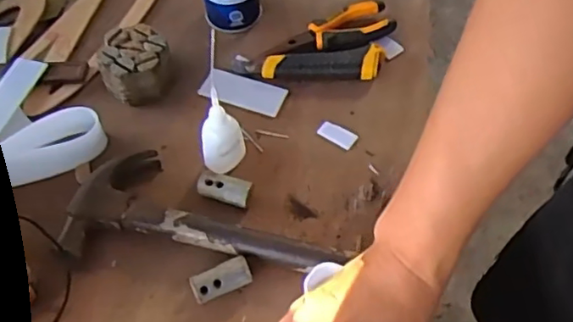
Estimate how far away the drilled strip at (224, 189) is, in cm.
57.3
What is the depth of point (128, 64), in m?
0.621
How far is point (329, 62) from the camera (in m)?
0.653
